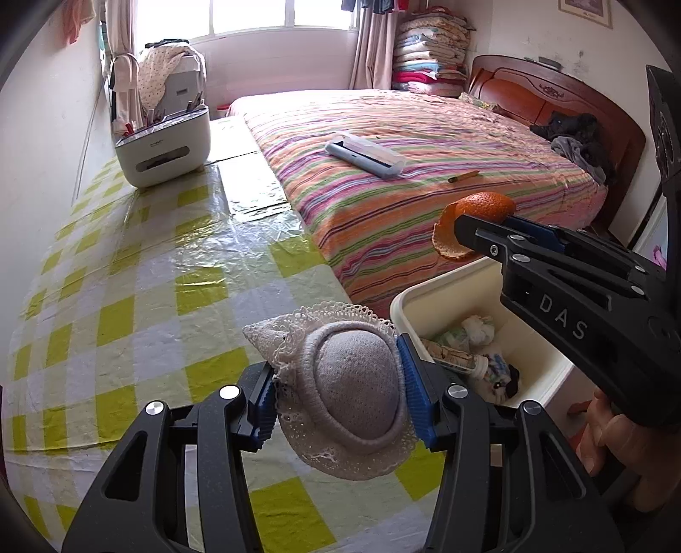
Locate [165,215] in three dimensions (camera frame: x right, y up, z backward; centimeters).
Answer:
(-27.2, 9.8, -32.9)

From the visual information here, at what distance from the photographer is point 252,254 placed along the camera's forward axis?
27.4 centimetres

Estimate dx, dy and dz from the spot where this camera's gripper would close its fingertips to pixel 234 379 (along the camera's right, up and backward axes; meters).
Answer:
(-0.082, -0.042, -0.048)

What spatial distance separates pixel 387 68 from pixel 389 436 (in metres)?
2.95

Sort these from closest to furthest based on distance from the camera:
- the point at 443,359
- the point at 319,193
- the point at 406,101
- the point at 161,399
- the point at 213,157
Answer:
the point at 161,399
the point at 443,359
the point at 319,193
the point at 213,157
the point at 406,101

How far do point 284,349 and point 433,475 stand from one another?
0.14 metres

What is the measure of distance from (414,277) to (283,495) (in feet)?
1.29

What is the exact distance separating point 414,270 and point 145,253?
41.4cm

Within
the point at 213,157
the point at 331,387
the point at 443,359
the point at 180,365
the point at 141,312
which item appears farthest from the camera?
the point at 213,157

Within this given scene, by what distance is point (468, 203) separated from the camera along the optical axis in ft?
0.45

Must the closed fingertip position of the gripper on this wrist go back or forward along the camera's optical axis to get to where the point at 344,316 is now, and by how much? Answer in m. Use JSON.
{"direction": "back", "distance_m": 0.019}

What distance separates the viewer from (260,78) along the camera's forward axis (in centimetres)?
191.0

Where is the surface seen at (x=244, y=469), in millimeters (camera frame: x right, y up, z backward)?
(-65, -128, -132)

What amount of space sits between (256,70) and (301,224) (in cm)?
259.0

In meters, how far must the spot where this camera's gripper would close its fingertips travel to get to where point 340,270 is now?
0.21

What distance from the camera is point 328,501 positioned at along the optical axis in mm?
123

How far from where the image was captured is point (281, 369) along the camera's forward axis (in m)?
0.08

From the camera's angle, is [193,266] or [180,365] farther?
[193,266]

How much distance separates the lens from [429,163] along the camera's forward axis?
1.504 feet

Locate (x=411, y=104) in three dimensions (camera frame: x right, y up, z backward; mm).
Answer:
(343, 867, -1059)

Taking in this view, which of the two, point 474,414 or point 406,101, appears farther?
point 406,101

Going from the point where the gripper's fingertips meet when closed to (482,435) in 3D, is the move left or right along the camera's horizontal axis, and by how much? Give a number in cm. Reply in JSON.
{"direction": "right", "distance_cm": 3.8}

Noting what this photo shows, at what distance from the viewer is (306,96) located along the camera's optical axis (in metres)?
1.00

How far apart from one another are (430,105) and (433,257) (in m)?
1.15

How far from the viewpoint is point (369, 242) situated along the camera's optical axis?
0.36 meters

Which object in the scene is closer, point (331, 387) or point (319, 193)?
point (331, 387)

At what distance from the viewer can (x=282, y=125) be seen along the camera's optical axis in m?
0.64
